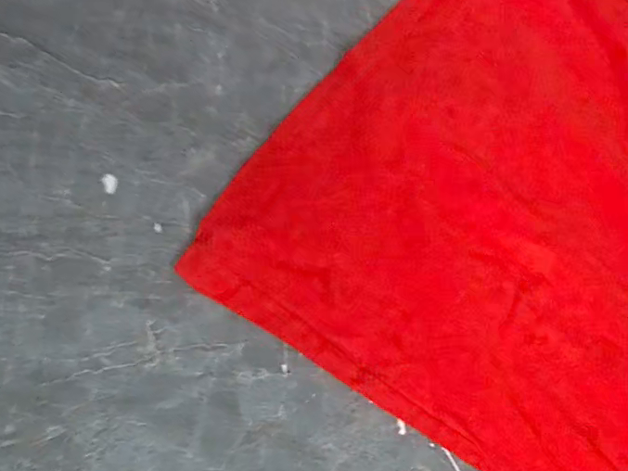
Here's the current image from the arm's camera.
[request] What's the straight distance from the surface at (163,426) over to the surface at (183,391)? Report lengths in millimetres. Spell it out.
[reply] eighteen millimetres
[request] Does the surface at (484,156) fall at a range of less than 200 millimetres from the camera? Write 1 for yes and 0 for no.
[reply] 0
[request] At what distance from the camera does the surface at (285,210) appear? Report lengths in millimetres. Spell it out.
[reply] three hundred seventy-three millimetres
